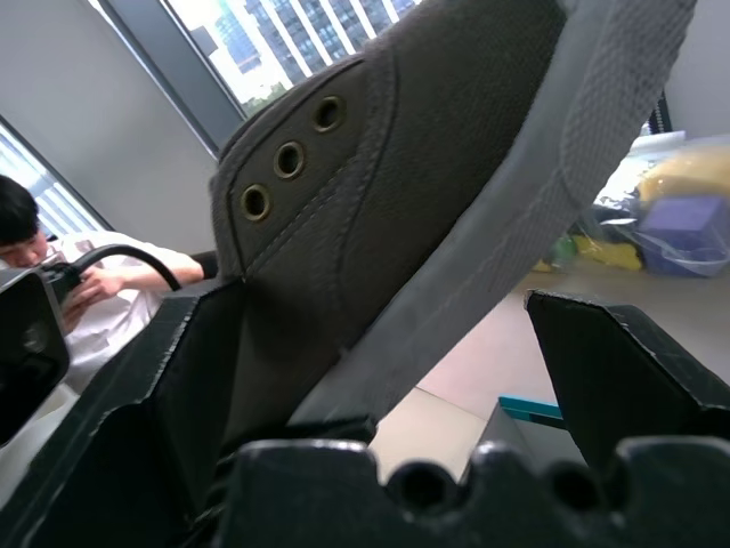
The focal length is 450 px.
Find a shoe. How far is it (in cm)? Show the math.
Location: (391, 196)
Edge pixels: (319, 75), (520, 278)
Size in the image = √((520 - 319)² + (278 - 75)²) = 286 px
Physical size ≈ 6.1 cm
Depth = focal length · physical size / size in the image = 450 · 6.1 / 286 = 9.6 cm
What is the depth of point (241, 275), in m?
0.102
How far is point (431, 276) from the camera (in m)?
0.090
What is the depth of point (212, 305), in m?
0.078
